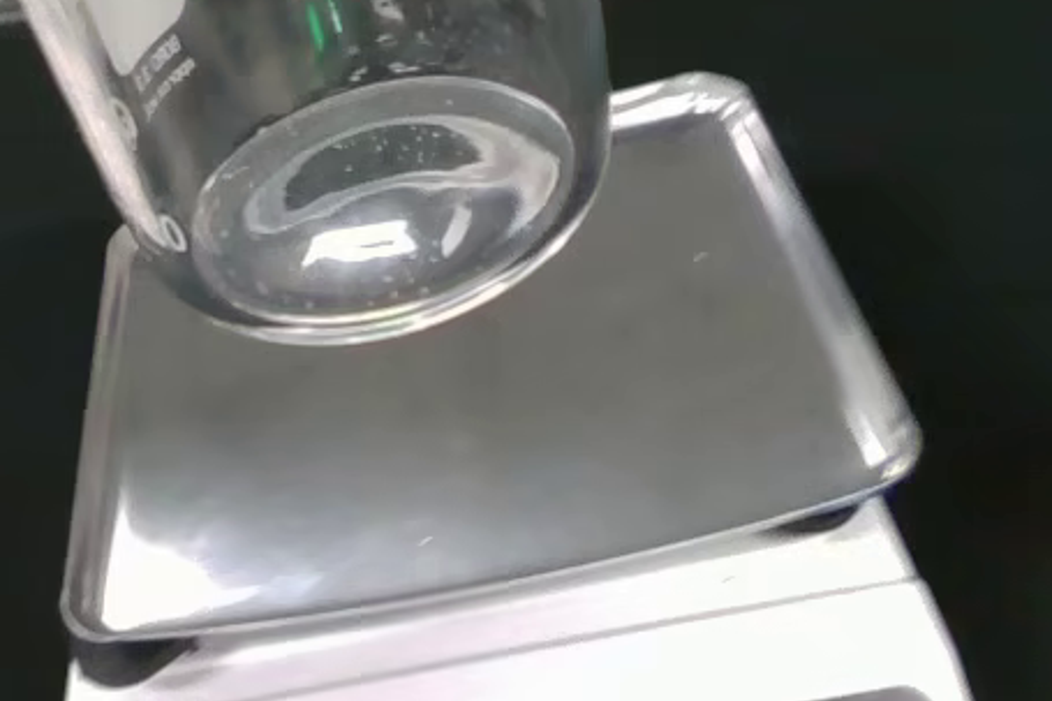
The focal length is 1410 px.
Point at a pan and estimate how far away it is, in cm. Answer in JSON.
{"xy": [475, 429], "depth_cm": 33.3}
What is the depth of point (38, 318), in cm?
50.8
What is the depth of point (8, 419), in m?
0.471
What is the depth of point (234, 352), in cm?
37.4
